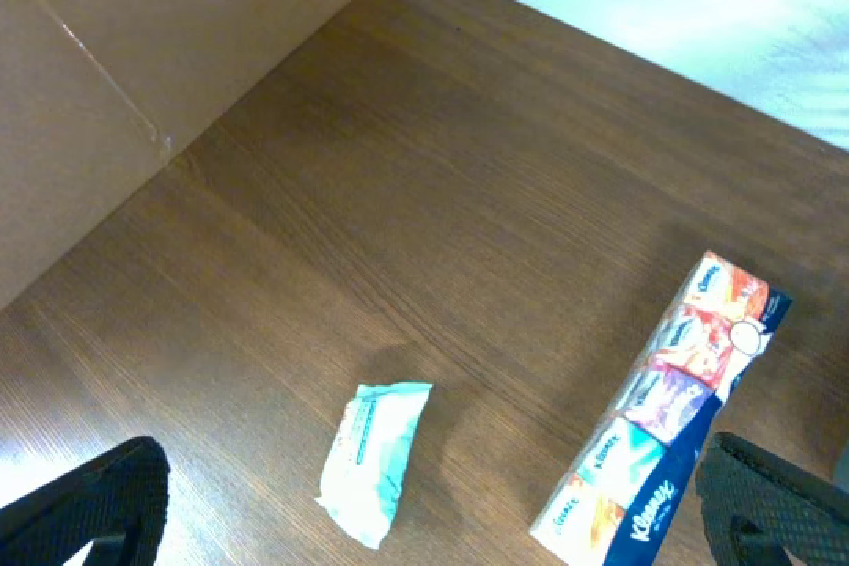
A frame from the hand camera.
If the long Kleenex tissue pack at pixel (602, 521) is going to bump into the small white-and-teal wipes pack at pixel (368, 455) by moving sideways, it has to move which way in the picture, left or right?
left

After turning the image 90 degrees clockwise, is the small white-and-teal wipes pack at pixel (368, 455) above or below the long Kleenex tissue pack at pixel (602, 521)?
above

